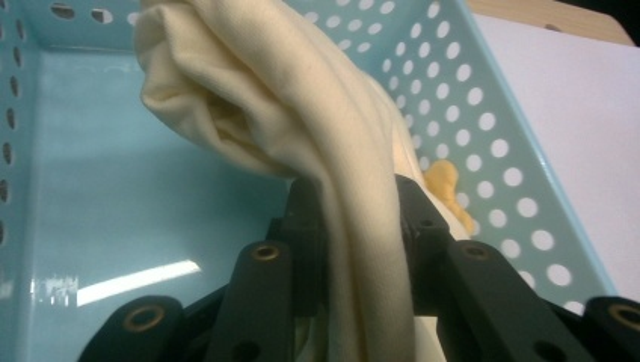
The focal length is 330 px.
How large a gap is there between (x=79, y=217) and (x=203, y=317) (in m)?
0.11

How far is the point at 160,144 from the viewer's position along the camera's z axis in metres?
0.17

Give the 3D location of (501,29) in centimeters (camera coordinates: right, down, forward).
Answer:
(20.4, -17.1, 36.6)

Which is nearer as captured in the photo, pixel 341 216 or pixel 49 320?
pixel 341 216

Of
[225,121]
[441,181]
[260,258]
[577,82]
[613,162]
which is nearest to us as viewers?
[260,258]

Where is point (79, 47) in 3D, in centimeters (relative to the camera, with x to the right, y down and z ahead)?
(-12.3, -6.8, 16.5)

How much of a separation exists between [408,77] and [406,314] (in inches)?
6.57

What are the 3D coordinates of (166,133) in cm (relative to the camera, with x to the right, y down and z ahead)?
(-7.9, -2.5, 16.8)

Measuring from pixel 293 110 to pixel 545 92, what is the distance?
373 millimetres

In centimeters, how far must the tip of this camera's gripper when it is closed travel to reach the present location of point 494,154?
8.9

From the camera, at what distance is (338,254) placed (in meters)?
0.08

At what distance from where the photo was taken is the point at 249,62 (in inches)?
2.98

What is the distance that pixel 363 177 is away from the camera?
74 mm

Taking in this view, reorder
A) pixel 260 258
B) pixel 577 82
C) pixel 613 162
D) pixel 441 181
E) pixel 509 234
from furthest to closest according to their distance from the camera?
pixel 577 82
pixel 613 162
pixel 441 181
pixel 509 234
pixel 260 258

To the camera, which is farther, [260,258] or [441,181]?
[441,181]

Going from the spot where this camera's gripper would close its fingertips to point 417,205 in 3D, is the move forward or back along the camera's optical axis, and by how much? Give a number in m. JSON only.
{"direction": "back", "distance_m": 0.028}

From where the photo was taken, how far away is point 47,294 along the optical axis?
0.13m

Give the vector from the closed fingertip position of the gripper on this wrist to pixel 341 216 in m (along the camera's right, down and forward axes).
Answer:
(-0.004, 0.001, -0.036)

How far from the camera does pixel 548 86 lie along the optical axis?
13.97 inches

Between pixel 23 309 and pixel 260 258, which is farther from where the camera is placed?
pixel 23 309

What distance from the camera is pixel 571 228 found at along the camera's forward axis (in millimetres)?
131

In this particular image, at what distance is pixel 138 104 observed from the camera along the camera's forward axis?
0.17 m

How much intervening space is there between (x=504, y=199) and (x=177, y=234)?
154 mm

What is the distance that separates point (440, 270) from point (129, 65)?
7.19 inches

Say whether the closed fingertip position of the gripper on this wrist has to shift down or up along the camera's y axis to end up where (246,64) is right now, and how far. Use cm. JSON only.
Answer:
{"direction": "up", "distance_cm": 3.5}

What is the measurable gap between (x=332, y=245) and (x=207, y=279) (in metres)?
0.09

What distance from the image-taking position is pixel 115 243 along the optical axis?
14.1cm
